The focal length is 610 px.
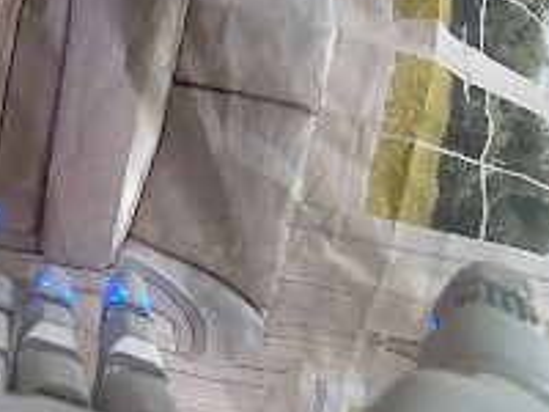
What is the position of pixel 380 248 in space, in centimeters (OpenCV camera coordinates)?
(9.6, 4.1, 65.6)

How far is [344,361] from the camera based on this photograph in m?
0.681

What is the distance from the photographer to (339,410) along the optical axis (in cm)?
68.5

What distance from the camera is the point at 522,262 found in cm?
70.9

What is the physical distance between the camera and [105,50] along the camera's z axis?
59.8cm

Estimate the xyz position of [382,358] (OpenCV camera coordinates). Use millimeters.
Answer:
(106, 150, 686)

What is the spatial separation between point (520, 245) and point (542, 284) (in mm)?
44

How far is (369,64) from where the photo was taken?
2.153ft

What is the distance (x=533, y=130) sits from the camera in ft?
2.509

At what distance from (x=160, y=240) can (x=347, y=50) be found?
25.1 cm

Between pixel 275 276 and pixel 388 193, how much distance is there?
0.133 meters

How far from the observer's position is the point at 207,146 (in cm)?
62.4

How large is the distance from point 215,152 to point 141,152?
7.4cm

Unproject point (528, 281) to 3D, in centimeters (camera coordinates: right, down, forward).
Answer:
(24.4, 7.4, 70.4)

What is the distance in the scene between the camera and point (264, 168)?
0.634 m

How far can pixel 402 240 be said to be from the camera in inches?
26.05
